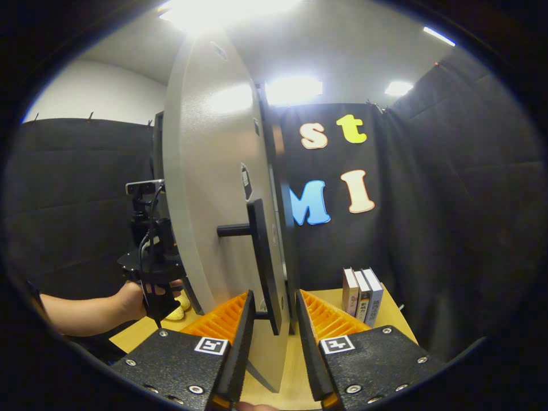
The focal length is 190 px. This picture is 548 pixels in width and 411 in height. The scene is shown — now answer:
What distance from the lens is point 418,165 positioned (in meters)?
0.771

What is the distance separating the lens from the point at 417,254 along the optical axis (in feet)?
2.437

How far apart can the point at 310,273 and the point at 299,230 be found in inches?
11.53

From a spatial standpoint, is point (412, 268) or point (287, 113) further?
point (287, 113)

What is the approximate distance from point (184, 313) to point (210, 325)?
77.4 centimetres

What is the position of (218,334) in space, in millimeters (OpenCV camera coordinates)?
(-29, 77, 69)

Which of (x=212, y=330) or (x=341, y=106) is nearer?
(x=212, y=330)

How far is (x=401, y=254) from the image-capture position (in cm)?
85.2

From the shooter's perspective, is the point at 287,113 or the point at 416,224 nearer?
the point at 416,224

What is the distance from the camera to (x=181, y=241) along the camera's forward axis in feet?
0.360

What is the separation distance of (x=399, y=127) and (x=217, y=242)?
4.270ft

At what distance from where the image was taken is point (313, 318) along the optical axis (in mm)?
87

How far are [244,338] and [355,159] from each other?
121.3cm

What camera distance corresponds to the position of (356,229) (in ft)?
3.243

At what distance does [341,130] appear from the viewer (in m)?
1.132

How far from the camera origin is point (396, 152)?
36.99 inches

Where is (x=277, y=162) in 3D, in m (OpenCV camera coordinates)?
(0.008, -0.117, 0.424)

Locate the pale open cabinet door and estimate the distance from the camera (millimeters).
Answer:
(205, 199), 125 millimeters
